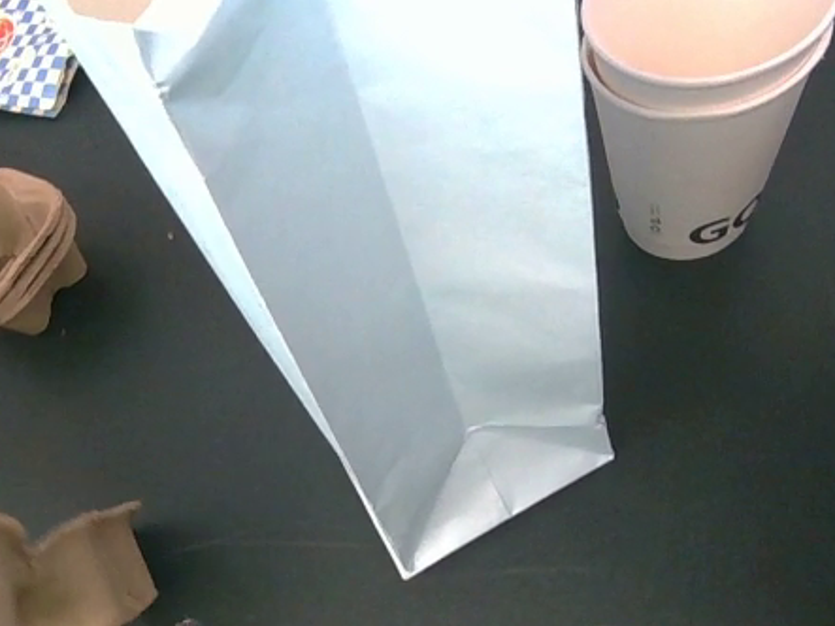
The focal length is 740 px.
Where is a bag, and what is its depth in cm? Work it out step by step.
Location: (355, 125)
Opposite edges: (215, 269), (577, 38)
Size in pixels = sqrt((577 - 215)**2 + (269 - 38)**2) = 429 px
Actual size ~ 8.9 cm
Distance = focal length * actual size / size in pixels = 740 * 8.9 / 429 = 15.4 cm
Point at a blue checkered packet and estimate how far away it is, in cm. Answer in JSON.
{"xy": [4, 59], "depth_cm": 60.5}
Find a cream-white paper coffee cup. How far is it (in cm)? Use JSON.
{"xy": [687, 170], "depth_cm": 29.6}
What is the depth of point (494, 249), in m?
0.200
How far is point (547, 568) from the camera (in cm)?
32.4
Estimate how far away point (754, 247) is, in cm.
35.4
